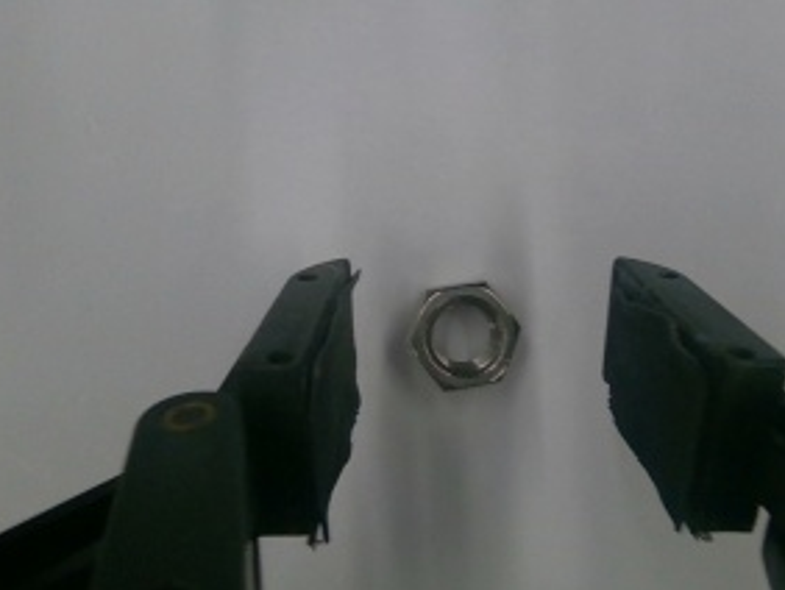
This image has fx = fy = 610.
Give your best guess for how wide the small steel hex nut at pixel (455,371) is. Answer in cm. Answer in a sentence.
The breadth of the small steel hex nut at pixel (455,371) is about 2.2 cm.
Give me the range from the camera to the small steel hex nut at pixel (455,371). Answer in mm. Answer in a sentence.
The small steel hex nut at pixel (455,371) lies at roughly 122 mm from the camera.
